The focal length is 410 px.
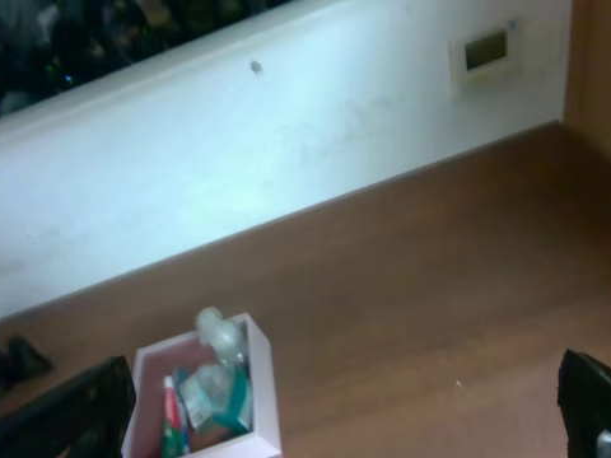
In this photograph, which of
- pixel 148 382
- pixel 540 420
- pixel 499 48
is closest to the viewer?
pixel 540 420

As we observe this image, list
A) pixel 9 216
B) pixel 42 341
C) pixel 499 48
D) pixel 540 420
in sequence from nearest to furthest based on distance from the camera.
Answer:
pixel 540 420 < pixel 499 48 < pixel 9 216 < pixel 42 341

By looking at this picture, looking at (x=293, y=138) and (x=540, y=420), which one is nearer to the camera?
(x=540, y=420)

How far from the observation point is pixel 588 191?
28.00 inches

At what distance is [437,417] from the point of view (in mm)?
542

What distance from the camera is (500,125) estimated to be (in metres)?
0.856

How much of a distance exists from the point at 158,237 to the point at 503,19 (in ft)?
2.662

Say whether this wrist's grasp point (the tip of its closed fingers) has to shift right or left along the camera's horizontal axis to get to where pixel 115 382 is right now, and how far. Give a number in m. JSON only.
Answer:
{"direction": "left", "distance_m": 0.045}

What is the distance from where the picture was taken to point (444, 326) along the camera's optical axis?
629 millimetres

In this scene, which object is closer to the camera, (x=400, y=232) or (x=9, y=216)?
(x=400, y=232)

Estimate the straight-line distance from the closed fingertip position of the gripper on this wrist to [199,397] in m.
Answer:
0.548

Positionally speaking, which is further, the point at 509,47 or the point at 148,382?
the point at 509,47

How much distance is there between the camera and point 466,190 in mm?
812

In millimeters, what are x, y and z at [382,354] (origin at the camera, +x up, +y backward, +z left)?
(-194, -632, -120)

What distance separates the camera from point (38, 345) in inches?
35.74

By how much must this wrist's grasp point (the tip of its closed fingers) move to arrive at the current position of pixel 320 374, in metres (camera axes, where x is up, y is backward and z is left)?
(-0.192, -0.549, -0.018)

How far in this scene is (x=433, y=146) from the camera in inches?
34.29

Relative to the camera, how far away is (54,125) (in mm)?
740

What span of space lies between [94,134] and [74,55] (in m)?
0.133

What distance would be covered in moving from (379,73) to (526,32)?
0.279 m

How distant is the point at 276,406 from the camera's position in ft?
2.069

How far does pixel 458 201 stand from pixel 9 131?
823mm

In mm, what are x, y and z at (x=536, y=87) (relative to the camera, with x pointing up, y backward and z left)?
(289, -806, -471)

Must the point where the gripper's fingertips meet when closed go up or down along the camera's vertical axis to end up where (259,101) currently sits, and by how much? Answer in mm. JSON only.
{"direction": "up", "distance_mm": 267}

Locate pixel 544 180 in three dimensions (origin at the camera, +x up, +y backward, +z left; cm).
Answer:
(9.4, -76.4, -46.0)

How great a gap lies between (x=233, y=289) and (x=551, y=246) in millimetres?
585

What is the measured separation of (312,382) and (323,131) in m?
0.463
